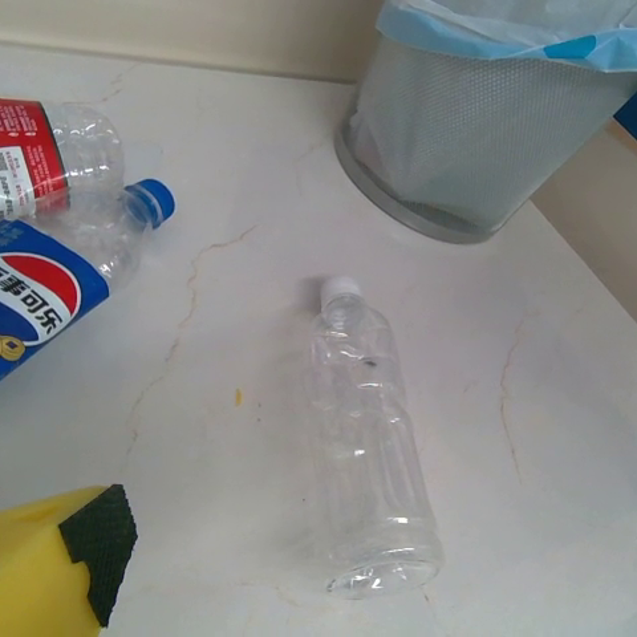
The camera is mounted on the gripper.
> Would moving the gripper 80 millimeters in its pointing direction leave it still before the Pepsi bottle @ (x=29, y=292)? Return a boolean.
true
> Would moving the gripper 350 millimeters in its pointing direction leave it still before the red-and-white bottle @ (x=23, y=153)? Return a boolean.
false
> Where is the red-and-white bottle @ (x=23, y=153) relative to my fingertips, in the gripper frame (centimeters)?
21.0 to the left, 2.8 up, 24.5 forward
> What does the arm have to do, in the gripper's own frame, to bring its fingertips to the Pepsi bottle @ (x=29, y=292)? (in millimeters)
173 to the left, 27 down, 165 forward
